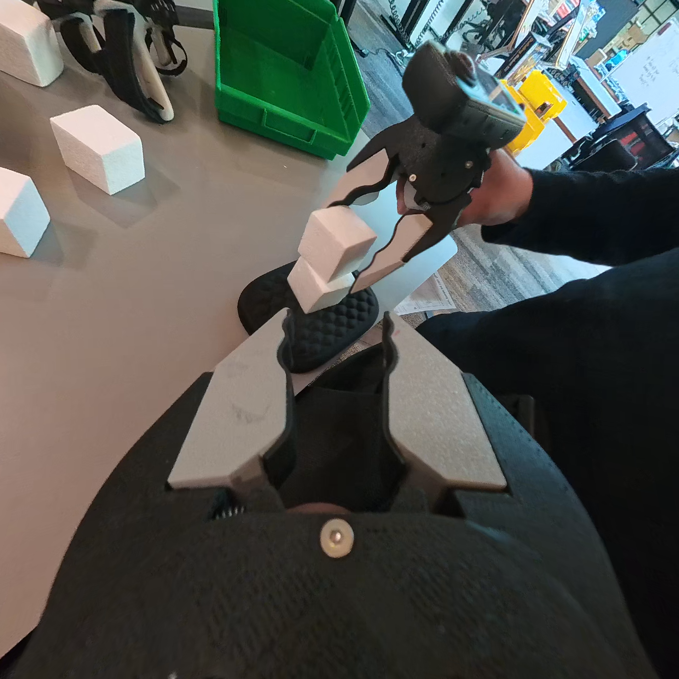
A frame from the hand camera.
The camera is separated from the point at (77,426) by 9 in.
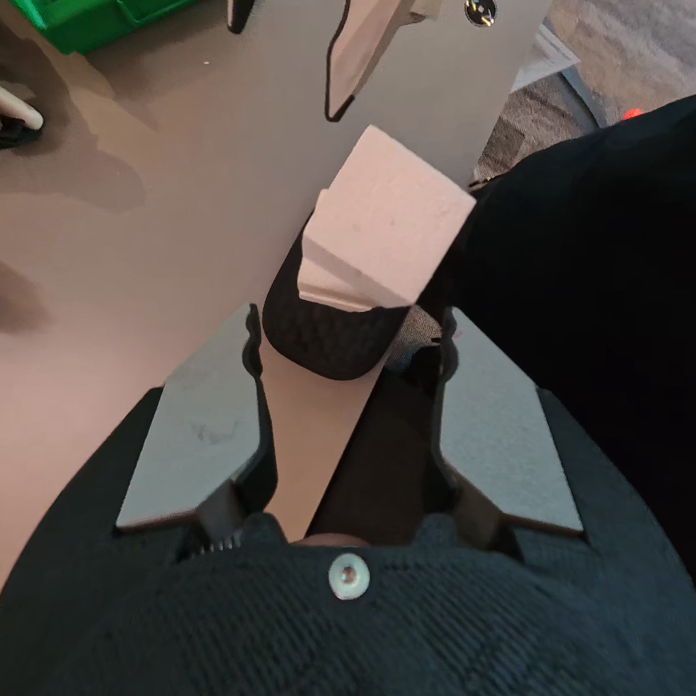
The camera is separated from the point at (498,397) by 3 in.
